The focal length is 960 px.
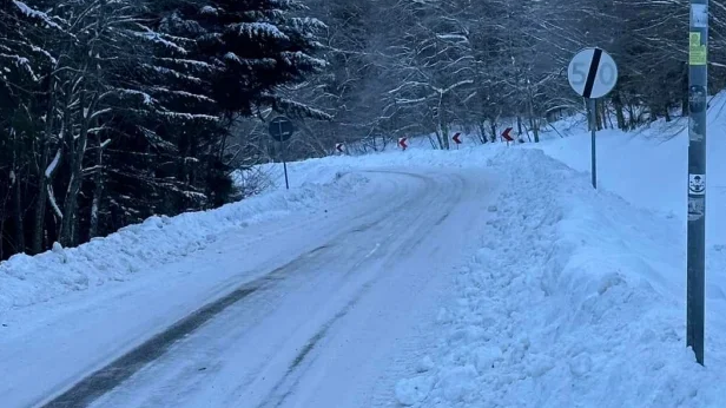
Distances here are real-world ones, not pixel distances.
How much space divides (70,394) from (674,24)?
620 inches

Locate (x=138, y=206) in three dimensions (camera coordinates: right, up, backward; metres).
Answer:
(-5.59, -0.05, -24.97)

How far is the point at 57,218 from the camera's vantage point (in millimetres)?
23345

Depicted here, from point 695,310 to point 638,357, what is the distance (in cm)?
60

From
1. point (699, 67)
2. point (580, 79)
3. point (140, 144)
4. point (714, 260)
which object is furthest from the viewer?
point (140, 144)

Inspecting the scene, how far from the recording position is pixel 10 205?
24531 millimetres

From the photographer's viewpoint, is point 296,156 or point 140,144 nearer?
point 140,144

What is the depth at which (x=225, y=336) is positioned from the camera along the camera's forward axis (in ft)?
28.2

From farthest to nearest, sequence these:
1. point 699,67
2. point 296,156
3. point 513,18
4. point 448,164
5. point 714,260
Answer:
point 296,156 → point 513,18 → point 448,164 → point 714,260 → point 699,67

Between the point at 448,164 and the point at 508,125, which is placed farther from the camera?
the point at 508,125

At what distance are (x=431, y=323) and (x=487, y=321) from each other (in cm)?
59

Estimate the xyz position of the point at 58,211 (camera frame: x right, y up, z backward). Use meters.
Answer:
(-6.48, -0.13, -21.48)

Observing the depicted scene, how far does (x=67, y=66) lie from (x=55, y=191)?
6248mm

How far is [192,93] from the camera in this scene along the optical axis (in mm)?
22981

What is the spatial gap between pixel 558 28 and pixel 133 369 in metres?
26.0

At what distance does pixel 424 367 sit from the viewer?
7.11 m

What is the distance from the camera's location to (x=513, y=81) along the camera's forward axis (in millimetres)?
49375

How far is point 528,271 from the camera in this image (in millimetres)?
9631

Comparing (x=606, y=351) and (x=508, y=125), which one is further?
(x=508, y=125)

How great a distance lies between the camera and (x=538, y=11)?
113ft

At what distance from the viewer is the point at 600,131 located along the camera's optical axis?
33.9 meters

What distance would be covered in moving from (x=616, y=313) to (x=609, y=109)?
33.4 m

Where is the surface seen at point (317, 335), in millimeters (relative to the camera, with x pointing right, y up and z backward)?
(-379, -1130, -8509)
